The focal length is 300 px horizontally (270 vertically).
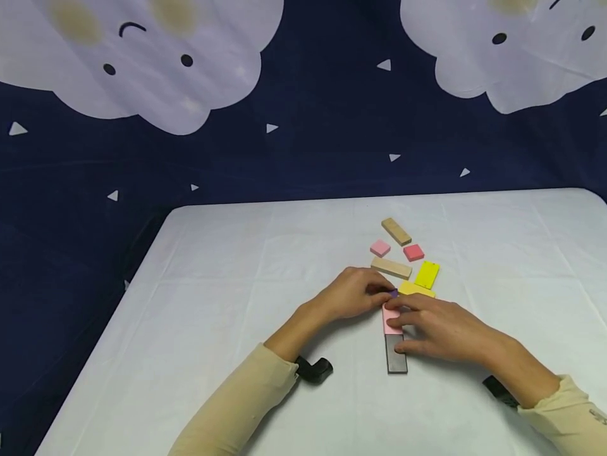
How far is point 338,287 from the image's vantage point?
0.46 meters

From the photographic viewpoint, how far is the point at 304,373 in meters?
0.43

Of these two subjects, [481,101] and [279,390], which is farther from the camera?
[481,101]

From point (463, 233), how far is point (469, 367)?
29.1 centimetres

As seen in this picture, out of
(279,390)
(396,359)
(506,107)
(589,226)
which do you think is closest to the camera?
(279,390)

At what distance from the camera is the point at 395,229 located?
0.61 meters

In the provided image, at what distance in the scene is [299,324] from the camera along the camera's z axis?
436 millimetres

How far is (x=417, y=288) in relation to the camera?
0.51 metres

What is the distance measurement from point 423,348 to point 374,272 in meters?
0.14

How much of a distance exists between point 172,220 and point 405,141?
0.58 m

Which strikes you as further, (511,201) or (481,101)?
(511,201)

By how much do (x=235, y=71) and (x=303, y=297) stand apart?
0.44 m

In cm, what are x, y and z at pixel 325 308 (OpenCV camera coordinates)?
(3.3, 13.4, 44.4)

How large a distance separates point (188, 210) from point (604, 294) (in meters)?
0.88

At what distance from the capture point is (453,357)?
1.226 feet

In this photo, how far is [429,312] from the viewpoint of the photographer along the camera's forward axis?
1.317 feet

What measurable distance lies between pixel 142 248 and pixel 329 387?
1.712ft

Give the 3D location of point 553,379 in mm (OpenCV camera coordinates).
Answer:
(289, 195, 316)

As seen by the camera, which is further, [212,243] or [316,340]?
[212,243]

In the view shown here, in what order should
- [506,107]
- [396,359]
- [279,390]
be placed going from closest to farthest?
1. [279,390]
2. [396,359]
3. [506,107]

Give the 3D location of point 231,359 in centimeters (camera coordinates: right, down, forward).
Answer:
(-11.8, 24.0, 50.4)

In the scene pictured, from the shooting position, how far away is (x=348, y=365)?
1.522 ft

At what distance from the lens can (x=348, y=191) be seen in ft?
2.34
